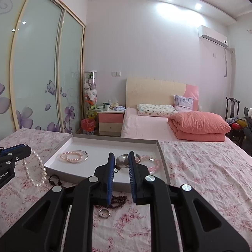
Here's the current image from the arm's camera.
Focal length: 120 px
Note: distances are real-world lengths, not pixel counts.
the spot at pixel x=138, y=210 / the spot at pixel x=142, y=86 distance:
2.15 metres
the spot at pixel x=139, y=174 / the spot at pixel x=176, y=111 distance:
2.00 metres
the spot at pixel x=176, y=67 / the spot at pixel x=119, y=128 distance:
1.63 metres
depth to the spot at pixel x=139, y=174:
0.08 metres
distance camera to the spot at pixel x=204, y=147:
0.42 metres
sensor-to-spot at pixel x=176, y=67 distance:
2.01 metres
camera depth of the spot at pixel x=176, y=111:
1.87 metres
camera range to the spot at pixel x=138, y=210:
0.19 metres
